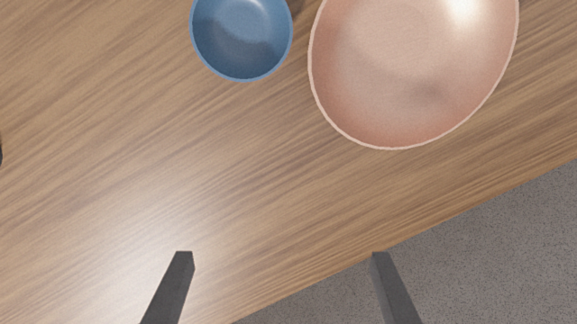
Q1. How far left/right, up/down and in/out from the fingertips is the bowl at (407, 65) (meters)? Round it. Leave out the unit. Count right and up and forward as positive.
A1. 0.13, 0.02, 0.26

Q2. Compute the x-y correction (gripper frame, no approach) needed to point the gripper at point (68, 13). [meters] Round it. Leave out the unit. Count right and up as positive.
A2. -0.20, 0.07

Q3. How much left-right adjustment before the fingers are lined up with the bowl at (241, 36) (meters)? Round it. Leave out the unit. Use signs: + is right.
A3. -0.04

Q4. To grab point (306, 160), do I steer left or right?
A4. right

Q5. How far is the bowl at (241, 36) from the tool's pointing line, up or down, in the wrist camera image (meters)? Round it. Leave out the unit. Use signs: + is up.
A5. 0.05

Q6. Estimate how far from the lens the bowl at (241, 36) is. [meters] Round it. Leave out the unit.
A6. 0.32

